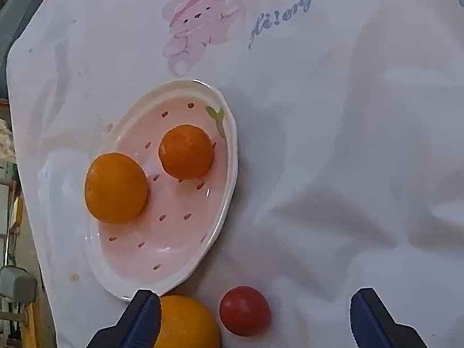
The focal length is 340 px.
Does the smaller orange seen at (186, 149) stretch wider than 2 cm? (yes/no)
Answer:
yes
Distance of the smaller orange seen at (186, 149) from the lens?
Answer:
25 cm
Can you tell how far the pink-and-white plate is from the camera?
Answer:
29 cm
